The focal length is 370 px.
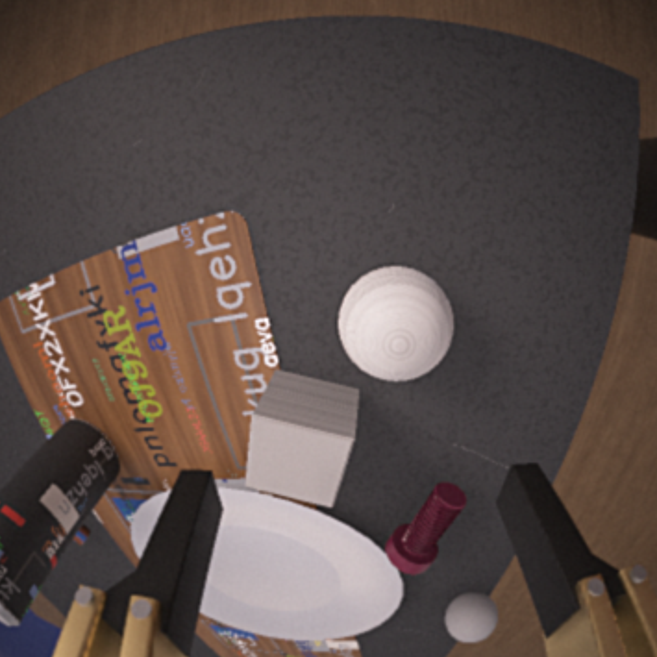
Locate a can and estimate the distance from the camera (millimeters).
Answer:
(34, 520), 128 millimeters

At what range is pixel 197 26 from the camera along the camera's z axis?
75.2cm

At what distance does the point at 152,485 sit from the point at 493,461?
0.218 metres

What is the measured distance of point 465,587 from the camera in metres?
0.223

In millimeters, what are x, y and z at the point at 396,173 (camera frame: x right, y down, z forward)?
(26, -63, 138)

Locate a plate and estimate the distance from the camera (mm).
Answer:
(287,570), 227 mm

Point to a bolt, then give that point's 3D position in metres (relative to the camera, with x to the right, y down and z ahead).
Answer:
(424, 530), at (0.052, 0.106, 0.172)

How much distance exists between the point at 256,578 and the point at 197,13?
4.049ft

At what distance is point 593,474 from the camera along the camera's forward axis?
107.8 cm

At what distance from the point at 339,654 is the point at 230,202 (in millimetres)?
432

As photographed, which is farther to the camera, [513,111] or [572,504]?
[572,504]

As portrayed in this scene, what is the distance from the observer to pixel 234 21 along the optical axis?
743 mm

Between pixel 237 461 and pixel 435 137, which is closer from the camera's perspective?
pixel 435 137

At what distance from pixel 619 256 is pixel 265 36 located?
0.589 feet

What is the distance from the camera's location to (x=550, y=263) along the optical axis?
141 mm

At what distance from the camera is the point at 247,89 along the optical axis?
132 millimetres

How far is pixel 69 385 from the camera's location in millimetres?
195

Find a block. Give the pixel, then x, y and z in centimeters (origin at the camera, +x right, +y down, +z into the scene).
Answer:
(302,437), at (-1.0, 4.1, 13.6)

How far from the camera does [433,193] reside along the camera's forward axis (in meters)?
0.139

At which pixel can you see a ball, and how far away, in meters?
(396,322), 0.116 meters

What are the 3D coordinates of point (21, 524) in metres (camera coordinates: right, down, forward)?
(-0.156, 0.088, 0.121)
